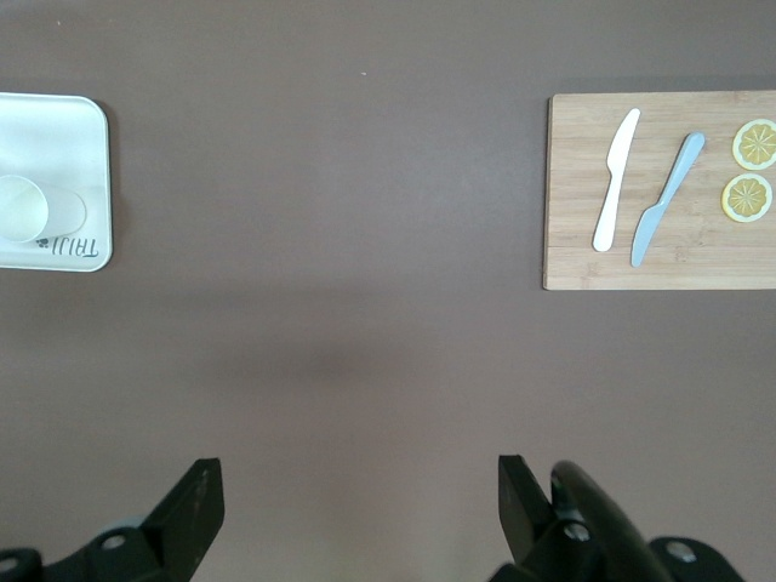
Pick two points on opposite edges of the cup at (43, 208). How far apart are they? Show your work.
Real span: about 6.1 cm
Edges: (43, 183), (43, 237)
Apparent span = 237 - 183 = 54 px
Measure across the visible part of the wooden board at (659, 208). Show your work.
Real span: about 23.7 cm
Edges: (659, 94), (660, 288)
Apparent span = sqrt((660 - 659)^2 + (288 - 94)^2) = 194 px
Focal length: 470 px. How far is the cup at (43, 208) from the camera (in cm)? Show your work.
Distance from the camera = focal length * real span / apparent span = 470 * 6.1 / 54 = 53.1 cm
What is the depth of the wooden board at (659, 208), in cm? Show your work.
Distance from the camera = focal length * real span / apparent span = 470 * 23.7 / 194 = 57.4 cm
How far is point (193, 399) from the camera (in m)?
0.641
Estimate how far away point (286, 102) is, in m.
0.585
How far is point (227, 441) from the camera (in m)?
0.648
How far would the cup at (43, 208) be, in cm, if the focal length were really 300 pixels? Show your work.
Distance from the camera = focal length * real span / apparent span = 300 * 6.1 / 54 = 33.9 cm
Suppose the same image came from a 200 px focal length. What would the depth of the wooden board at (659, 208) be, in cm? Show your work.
Distance from the camera = focal length * real span / apparent span = 200 * 23.7 / 194 = 24.4 cm
